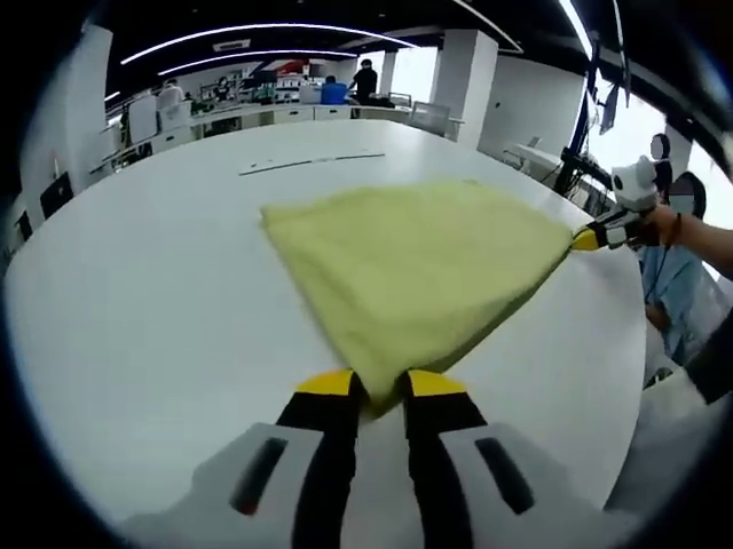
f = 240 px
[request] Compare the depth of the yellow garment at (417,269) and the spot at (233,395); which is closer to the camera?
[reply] spot at (233,395)
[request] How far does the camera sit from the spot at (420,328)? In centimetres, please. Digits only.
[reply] 14.3
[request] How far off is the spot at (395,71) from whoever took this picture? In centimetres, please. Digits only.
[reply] 467.1
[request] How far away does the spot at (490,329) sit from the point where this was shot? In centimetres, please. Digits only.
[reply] 15.4
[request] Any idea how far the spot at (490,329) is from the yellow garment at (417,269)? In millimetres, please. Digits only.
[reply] 73
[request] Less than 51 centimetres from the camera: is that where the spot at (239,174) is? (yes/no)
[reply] yes
